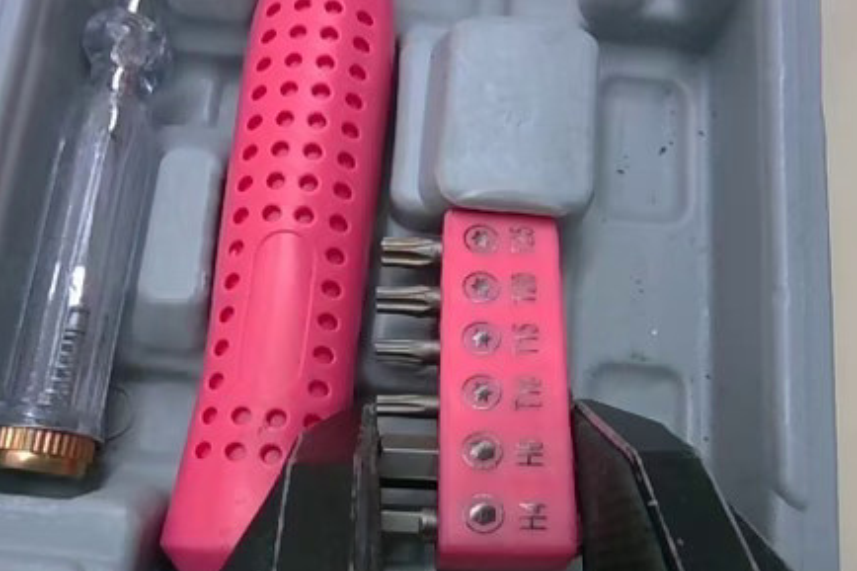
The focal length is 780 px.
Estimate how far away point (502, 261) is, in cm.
10.5
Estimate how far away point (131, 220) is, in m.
0.115
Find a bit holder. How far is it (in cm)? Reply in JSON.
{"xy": [510, 317], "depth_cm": 10.2}
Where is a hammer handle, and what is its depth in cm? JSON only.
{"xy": [305, 218], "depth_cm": 10.6}
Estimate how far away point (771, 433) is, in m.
0.098
